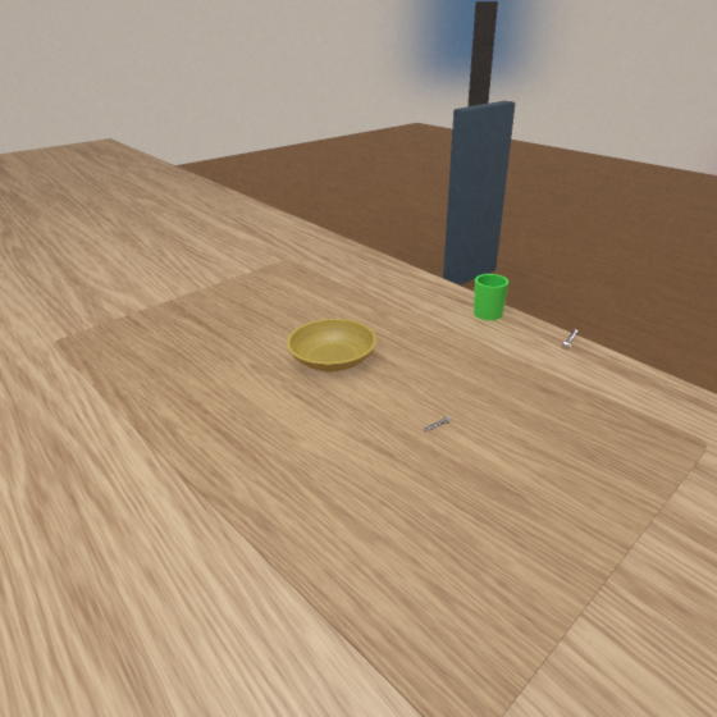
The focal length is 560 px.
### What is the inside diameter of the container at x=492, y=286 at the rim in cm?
2.9

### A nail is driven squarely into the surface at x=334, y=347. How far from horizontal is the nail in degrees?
88

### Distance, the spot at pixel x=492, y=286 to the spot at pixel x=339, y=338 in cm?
18.2

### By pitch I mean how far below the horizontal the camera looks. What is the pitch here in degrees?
32

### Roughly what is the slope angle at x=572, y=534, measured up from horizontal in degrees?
0

